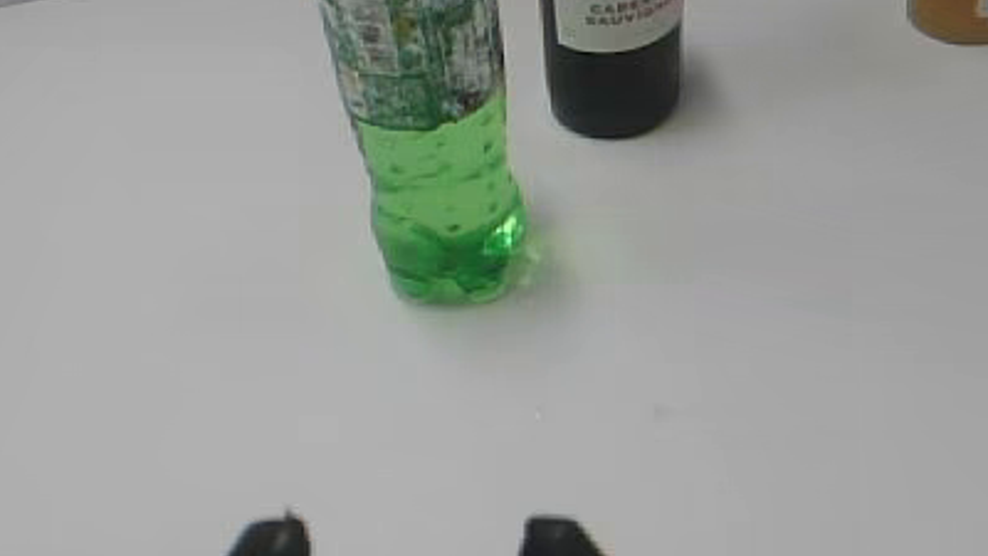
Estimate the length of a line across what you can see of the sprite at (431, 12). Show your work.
Real span ≈ 6.0 cm
Edge pixels: (322, 26), (498, 4)
Span in the image = √((498 − 322)² + (26 − 4)²) = 177 px
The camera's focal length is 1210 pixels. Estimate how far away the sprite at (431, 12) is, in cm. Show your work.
Depth = focal length × real span / span in the image = 1210 × 6.0 / 177 = 41.0 cm
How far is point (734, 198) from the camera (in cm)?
52.5
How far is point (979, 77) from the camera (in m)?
0.559
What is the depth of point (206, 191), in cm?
58.1
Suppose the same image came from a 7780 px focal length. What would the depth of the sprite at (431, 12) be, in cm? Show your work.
Depth = focal length × real span / span in the image = 7780 × 6.0 / 177 = 263.7 cm
